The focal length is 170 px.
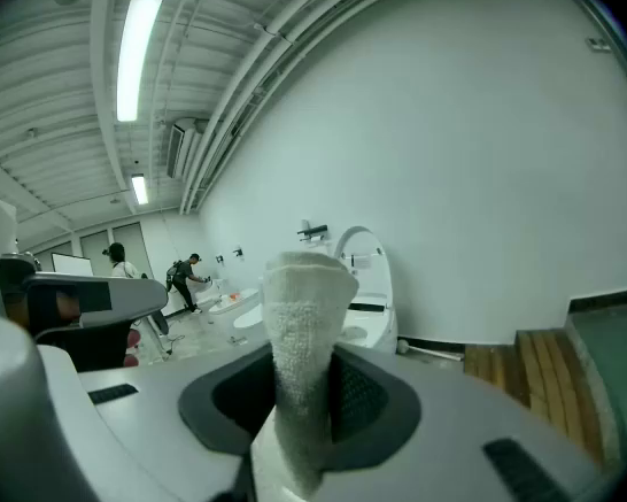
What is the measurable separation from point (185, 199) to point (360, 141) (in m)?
3.835

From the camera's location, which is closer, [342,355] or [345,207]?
[342,355]

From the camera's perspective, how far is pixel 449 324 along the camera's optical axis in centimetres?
92.3

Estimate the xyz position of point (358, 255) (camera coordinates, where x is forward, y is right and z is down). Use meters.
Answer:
(1.118, 0.295, 0.029)

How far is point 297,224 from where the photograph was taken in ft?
5.263

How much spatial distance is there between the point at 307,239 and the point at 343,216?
1.325 ft

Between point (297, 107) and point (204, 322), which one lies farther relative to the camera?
point (204, 322)

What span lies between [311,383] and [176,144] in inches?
108.92

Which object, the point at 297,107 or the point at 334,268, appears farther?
the point at 297,107

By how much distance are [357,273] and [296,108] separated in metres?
1.509

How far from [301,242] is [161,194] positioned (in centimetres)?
383.9

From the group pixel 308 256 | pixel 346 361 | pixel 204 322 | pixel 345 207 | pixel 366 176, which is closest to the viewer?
pixel 346 361

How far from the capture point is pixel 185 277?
10.109ft

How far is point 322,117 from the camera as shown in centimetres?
119.6

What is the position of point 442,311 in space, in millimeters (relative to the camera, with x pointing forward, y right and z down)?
(948, 833, 380)

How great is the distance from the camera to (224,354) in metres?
0.073

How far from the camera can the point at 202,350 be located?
179.7 centimetres

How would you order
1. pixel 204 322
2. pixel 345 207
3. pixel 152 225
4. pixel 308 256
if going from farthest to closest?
pixel 152 225, pixel 204 322, pixel 345 207, pixel 308 256

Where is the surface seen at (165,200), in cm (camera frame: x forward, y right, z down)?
(341.0, -362.9, -129.8)

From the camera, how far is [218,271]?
154.68 inches

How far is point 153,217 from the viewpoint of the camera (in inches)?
139.57

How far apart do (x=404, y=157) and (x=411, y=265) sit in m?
0.662

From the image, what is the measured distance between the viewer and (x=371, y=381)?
5.9cm
